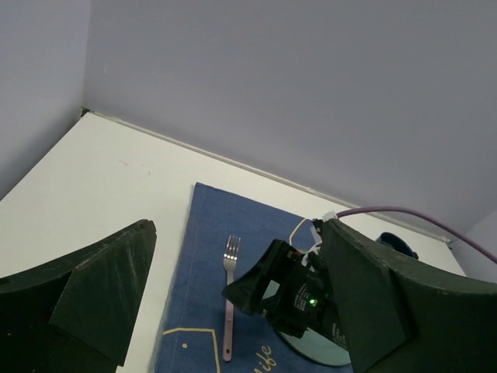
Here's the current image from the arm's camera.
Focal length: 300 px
gripper advance to level with the cloth at <190, 346>: 1.3 centimeters
the cloth at <190, 346> L/R: left
